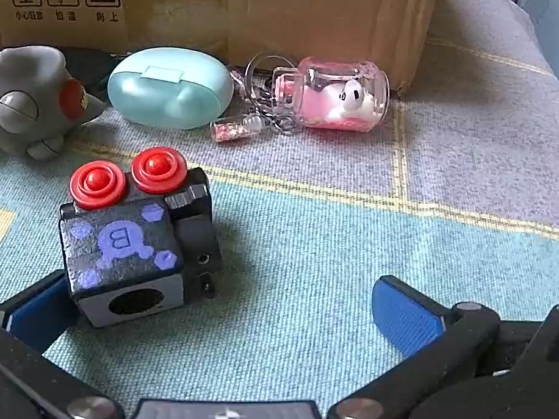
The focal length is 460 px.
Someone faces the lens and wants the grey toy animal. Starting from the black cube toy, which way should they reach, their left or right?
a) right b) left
a
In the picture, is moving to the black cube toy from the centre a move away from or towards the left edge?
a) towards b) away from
a
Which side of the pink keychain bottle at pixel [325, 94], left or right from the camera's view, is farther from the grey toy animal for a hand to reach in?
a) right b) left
a
